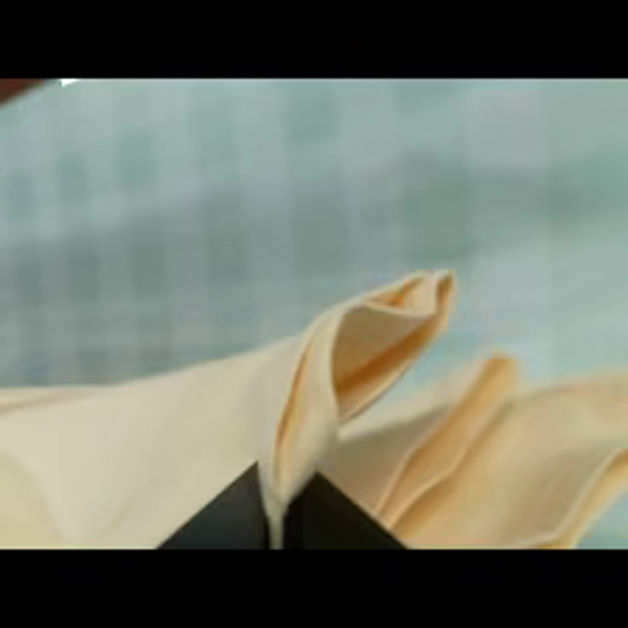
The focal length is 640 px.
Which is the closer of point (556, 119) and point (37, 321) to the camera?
point (556, 119)

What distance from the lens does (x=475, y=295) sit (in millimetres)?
367

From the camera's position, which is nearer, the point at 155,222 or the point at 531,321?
the point at 531,321

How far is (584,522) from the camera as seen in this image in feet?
1.088

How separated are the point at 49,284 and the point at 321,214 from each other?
0.281 m

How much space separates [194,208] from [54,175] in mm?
160

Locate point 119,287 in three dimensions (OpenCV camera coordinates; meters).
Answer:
(-0.126, -0.050, 0.525)

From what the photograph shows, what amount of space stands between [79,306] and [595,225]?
40.2cm

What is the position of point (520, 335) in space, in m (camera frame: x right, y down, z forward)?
(0.137, -0.008, 0.356)

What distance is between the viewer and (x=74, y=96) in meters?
0.531

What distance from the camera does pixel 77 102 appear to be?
0.528m

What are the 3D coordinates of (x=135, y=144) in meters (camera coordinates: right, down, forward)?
(-0.105, -0.158, 0.495)

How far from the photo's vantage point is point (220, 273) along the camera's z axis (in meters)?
0.467

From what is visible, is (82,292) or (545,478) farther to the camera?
(82,292)

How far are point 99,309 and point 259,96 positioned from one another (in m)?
0.225

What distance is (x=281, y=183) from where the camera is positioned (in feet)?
1.402

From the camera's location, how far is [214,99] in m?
0.446

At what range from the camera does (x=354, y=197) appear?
0.399 metres

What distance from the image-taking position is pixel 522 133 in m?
0.337

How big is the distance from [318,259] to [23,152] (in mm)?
319

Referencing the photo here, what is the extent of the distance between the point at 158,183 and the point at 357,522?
15.59 inches
